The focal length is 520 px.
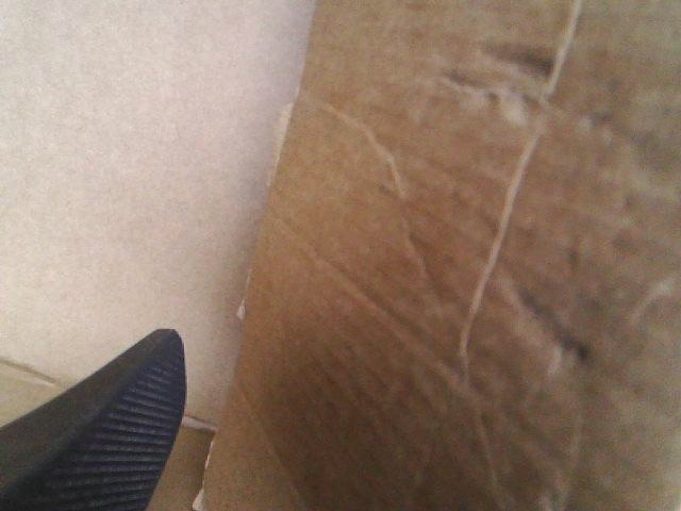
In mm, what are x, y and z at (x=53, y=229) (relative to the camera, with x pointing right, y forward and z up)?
(-96, 178, 0)

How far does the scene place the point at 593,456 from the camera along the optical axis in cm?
7.1

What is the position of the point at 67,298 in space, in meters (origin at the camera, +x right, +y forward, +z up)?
(-0.094, 0.183, -0.023)

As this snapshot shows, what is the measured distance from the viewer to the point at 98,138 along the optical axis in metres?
0.17

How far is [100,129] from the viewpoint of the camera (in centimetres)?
17.1

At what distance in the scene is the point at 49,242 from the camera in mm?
179

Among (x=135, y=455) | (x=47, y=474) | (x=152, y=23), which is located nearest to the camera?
(x=47, y=474)

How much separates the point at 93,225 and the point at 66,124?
0.110 ft

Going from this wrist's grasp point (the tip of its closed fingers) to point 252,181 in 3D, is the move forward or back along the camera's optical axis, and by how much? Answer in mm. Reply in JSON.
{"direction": "forward", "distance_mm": 49}

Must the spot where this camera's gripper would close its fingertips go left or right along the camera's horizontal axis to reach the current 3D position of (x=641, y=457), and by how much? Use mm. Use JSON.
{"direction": "right", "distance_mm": 37}

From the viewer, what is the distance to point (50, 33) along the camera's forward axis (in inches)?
6.51

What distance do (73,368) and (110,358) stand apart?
1.4 centimetres

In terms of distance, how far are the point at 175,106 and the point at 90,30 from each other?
0.03 meters

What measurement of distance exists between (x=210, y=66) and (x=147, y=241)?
0.06 m

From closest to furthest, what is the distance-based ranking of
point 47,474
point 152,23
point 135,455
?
point 47,474 < point 135,455 < point 152,23

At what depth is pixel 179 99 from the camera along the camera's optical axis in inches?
6.57

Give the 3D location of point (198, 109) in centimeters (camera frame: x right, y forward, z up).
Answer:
(-4.5, 16.7, 3.8)

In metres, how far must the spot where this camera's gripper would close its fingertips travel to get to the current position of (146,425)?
0.04

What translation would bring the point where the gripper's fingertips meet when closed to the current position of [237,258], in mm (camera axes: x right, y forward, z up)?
(-36, 54, 23)

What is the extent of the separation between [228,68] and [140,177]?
0.05 metres

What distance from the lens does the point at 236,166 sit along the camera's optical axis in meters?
0.17

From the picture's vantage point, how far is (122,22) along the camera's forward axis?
0.16m

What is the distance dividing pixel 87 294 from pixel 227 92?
0.279ft

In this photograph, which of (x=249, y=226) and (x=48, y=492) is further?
(x=249, y=226)

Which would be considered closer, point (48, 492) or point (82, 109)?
point (48, 492)

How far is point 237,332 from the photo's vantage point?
0.18m

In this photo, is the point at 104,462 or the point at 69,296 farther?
the point at 69,296
